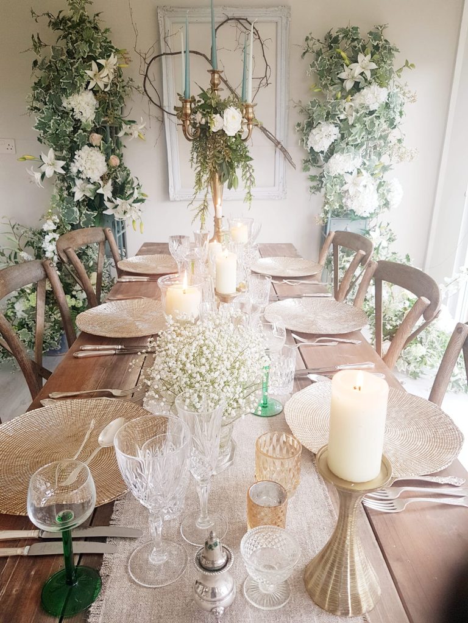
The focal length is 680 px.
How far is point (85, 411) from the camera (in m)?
1.199
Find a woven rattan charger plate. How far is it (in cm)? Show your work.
Pixel: (403, 429)
Edges: (284, 408), (460, 445)
Apparent size = sqrt((460 - 284)^2 + (445 - 408)^2) = 180 px
True size ≈ 30.1 cm
Depth = focal length * true size / apparent size = 680 * 30.1 / 180 = 113.7 cm
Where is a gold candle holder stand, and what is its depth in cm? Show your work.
Pixel: (345, 550)
Edges: (328, 446), (340, 615)
Apparent size = sqrt((340 - 328)^2 + (615 - 446)^2) = 169 px
True size ≈ 20.8 cm
Depth = focal length * true size / apparent size = 680 * 20.8 / 169 = 83.7 cm
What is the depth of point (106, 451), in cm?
109.0
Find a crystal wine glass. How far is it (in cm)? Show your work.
Pixel: (156, 490)
Edges: (153, 416), (159, 586)
Apparent size = sqrt((159 - 153)^2 + (586 - 416)^2) = 170 px
True size ≈ 22.5 cm
Depth = focal length * true size / apparent size = 680 * 22.5 / 170 = 90.0 cm
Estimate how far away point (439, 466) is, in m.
1.037
